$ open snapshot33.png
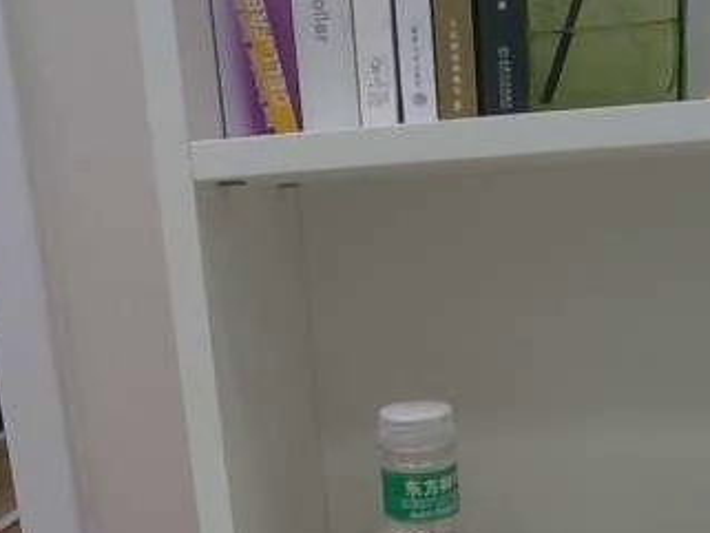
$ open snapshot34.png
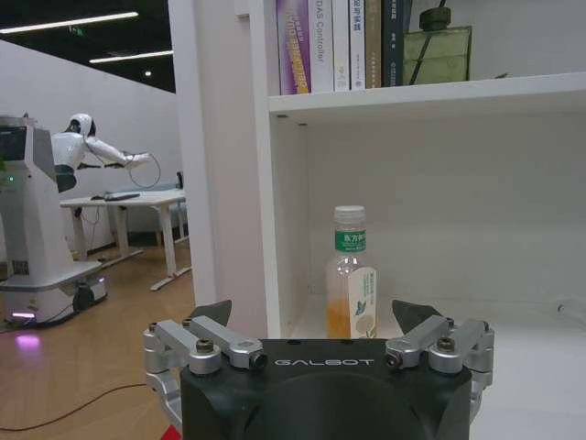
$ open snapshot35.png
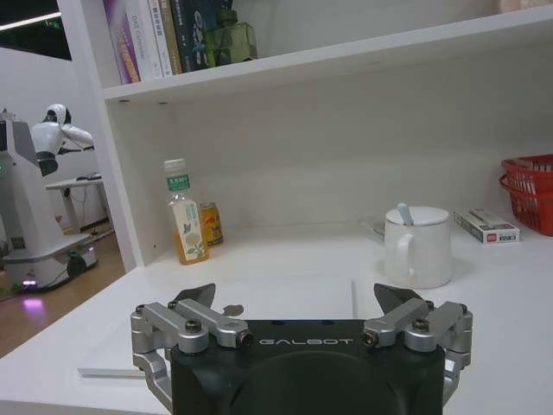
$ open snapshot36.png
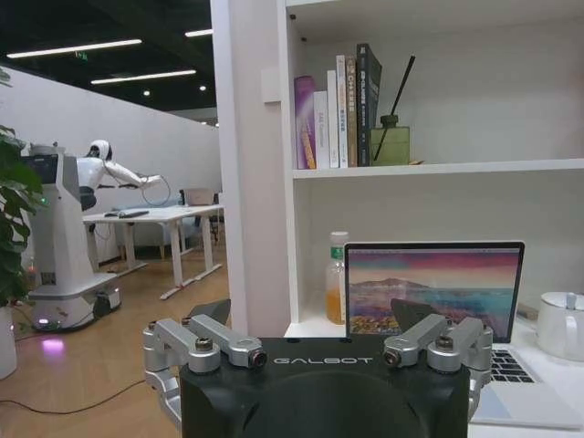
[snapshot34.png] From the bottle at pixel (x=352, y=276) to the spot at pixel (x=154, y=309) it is ninety-three inches.
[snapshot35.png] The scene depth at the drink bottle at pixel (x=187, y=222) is twenty-five inches.
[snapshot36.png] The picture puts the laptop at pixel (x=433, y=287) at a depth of twenty-five inches.
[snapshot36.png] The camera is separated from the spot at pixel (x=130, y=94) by two hundred fifty-seven inches.
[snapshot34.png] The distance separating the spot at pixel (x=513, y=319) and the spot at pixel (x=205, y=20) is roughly thirty inches.
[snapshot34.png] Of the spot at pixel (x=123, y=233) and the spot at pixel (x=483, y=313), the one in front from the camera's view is the spot at pixel (x=483, y=313).
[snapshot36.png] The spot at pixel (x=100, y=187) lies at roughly one hundred twenty-four inches from the camera.
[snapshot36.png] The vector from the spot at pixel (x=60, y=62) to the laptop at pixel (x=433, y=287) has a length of three hundred twelve inches.
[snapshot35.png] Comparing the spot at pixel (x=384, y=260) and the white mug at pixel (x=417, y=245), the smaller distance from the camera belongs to the white mug at pixel (x=417, y=245).
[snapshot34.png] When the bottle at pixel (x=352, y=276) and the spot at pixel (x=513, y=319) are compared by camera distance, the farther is the spot at pixel (x=513, y=319).
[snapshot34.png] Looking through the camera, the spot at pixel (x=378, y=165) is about twenty-six inches away.
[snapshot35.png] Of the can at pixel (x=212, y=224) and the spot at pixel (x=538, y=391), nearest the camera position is the spot at pixel (x=538, y=391).
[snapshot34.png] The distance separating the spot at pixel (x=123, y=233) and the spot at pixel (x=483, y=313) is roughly one hundred forty-nine inches.
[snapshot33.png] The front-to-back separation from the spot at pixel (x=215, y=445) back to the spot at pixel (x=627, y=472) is eight inches.
